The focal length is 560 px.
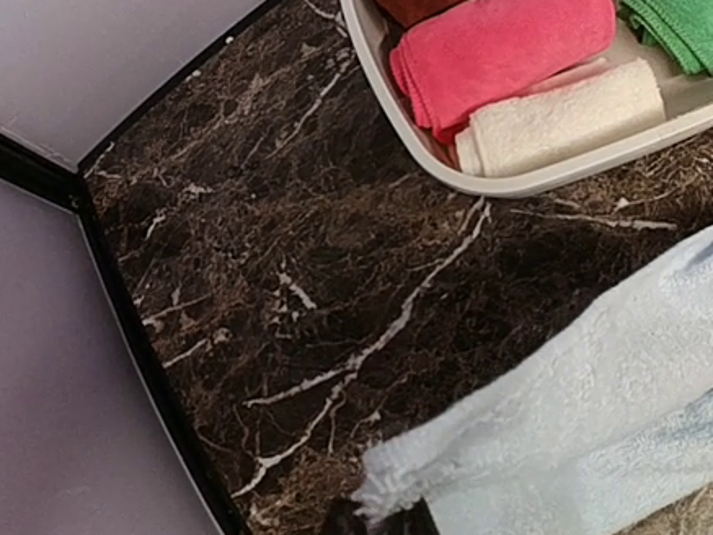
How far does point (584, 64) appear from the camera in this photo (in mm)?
334

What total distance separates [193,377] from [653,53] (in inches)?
17.00

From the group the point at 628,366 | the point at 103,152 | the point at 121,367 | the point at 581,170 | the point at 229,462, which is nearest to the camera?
the point at 628,366

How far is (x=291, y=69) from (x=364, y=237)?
6.74 inches

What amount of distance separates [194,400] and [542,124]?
31.9 cm

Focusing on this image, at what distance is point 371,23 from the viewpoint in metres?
0.37

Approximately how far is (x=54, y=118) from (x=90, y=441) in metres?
0.31

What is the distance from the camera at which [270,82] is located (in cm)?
46.5

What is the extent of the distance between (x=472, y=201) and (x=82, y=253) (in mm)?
392

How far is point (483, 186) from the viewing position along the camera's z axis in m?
0.30

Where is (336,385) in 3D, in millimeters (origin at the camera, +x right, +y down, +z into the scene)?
(-14, 82, 385)

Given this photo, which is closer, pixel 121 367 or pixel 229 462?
pixel 229 462

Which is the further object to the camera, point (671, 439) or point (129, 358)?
point (129, 358)

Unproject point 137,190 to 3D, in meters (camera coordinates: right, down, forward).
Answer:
(-0.201, -0.069, 0.484)

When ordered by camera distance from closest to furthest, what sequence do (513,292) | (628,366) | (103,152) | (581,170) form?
1. (628,366)
2. (581,170)
3. (513,292)
4. (103,152)

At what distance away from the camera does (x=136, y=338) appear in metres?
0.48

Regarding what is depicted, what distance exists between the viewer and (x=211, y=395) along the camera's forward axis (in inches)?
16.28

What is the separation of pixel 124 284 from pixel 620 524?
42.7 centimetres

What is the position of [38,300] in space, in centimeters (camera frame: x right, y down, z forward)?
(-26.7, 3.2, 42.0)

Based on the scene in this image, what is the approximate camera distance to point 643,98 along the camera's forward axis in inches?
11.87

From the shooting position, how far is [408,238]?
1.288 feet

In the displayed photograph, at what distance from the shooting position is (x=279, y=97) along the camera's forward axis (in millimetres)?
458
